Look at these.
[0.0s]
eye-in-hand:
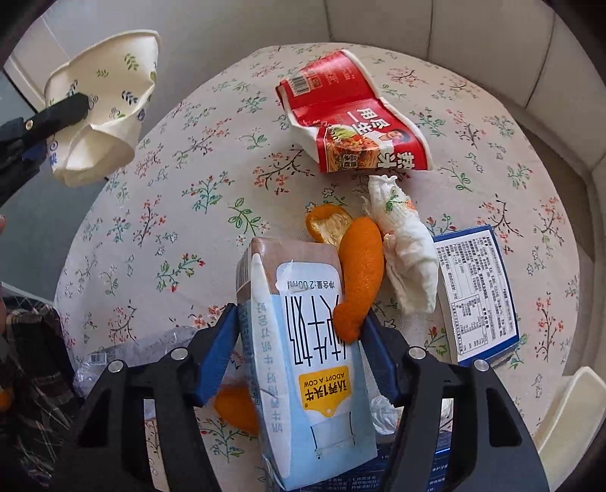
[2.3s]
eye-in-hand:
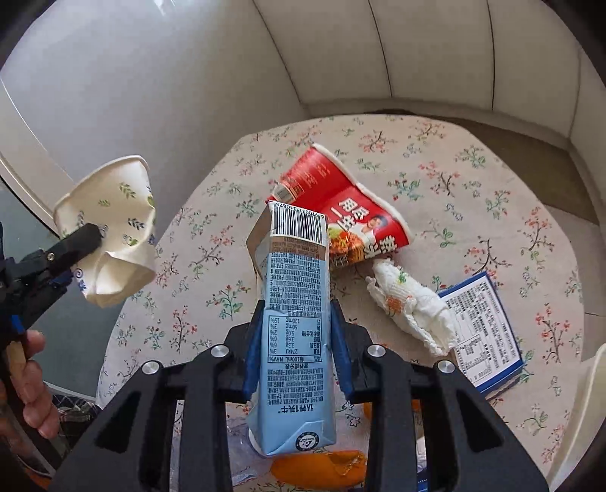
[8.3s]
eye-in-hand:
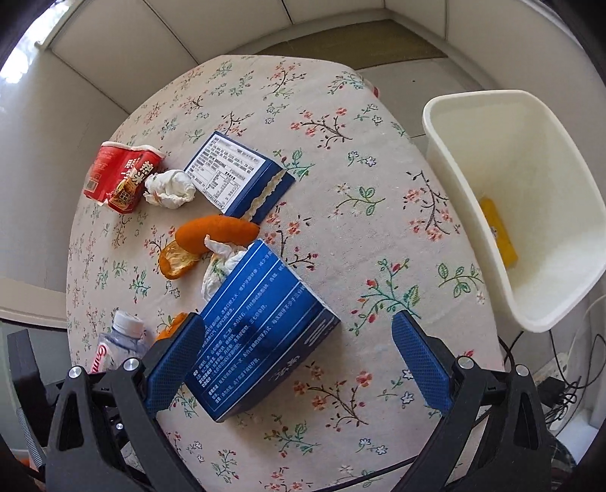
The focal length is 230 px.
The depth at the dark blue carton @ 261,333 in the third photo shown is 0.119m.
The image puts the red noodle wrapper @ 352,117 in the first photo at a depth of 0.166m.
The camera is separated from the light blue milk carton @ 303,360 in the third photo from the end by 0.091m.
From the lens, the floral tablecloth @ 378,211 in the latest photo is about 0.155m away.
